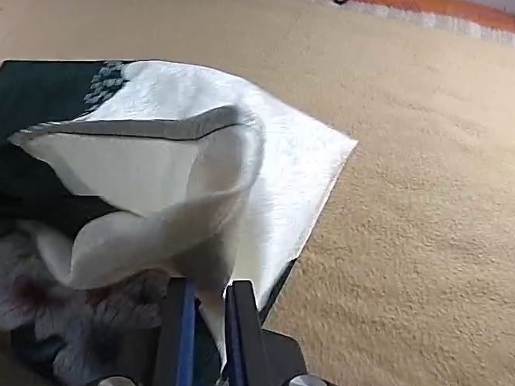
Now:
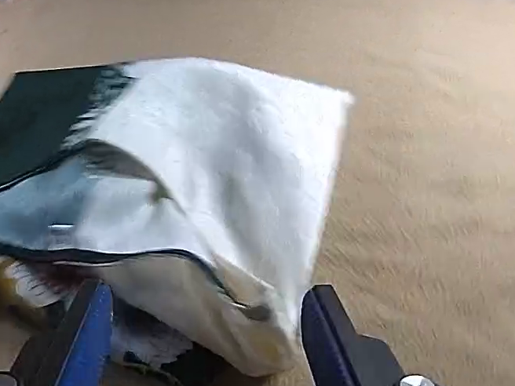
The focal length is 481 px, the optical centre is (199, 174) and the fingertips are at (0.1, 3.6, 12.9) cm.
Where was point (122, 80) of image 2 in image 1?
[119, 81]
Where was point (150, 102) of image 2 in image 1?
[142, 107]
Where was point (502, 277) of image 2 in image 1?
[503, 349]
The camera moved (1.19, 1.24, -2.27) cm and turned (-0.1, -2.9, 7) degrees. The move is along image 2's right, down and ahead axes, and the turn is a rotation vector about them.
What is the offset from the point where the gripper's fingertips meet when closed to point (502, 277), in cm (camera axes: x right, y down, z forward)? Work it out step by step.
In image 1: (503, 349)
Lens distortion: too large to triangulate
Depth by eye ~ 19.1 cm
Right of the camera ~ 14.3 cm
Down from the camera ~ 4.9 cm
From the fingertips = (right, down, depth) - fingertips = (14.3, 4.9, 19.1) - (0.1, 3.6, 12.9) = (14.2, 1.3, 6.2) cm
Between the fingers? no
